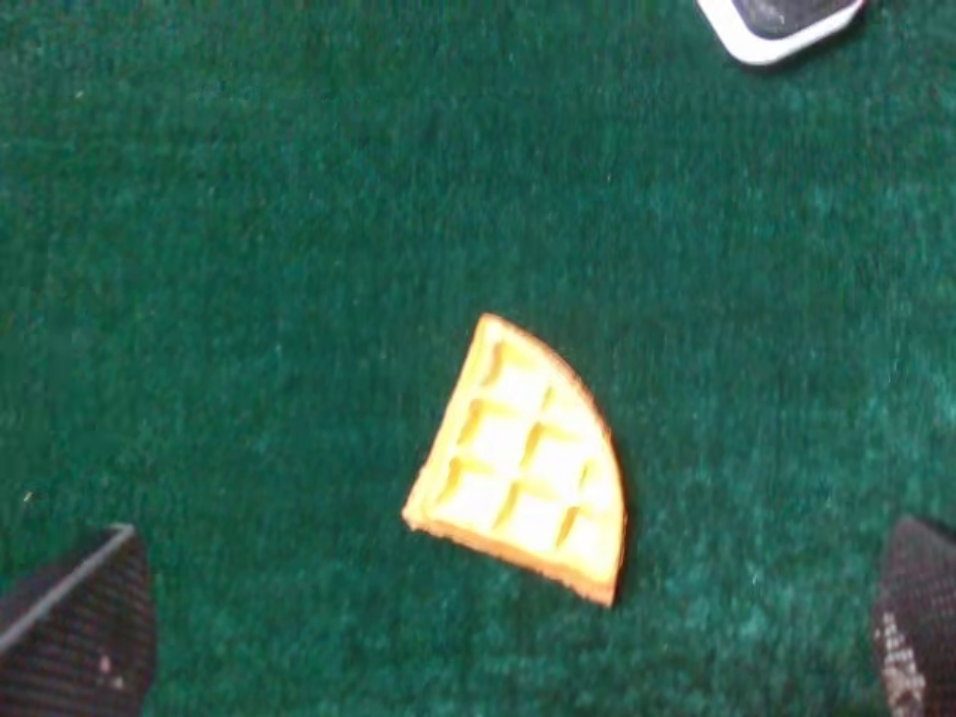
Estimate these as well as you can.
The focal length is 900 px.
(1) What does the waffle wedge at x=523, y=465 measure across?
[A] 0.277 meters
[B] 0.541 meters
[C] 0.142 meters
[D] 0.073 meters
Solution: [D] 0.073 meters
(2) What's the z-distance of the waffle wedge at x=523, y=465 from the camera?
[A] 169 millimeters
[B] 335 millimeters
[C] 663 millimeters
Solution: [B] 335 millimeters
